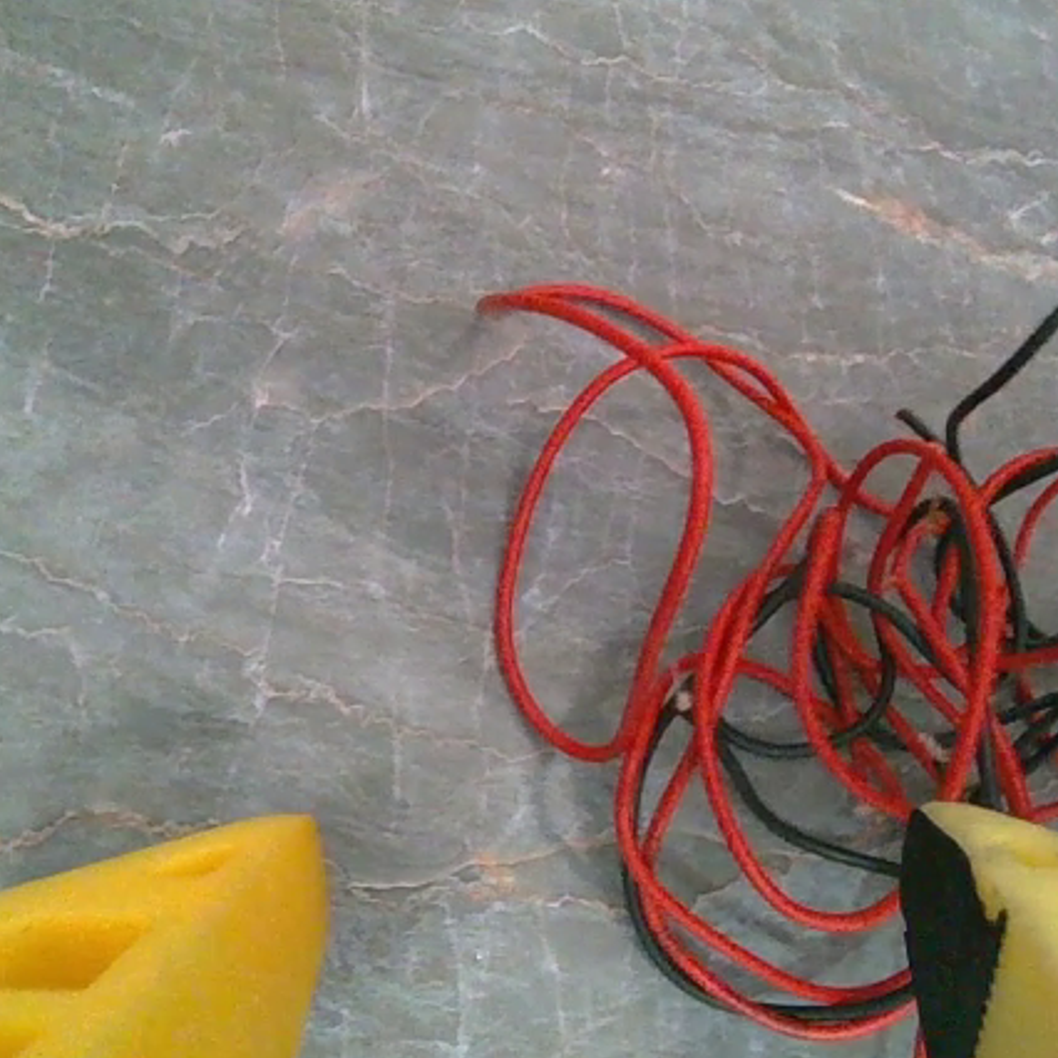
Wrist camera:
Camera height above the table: 0.197 m
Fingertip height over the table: 0.107 m
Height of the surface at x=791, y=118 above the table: 0.000 m
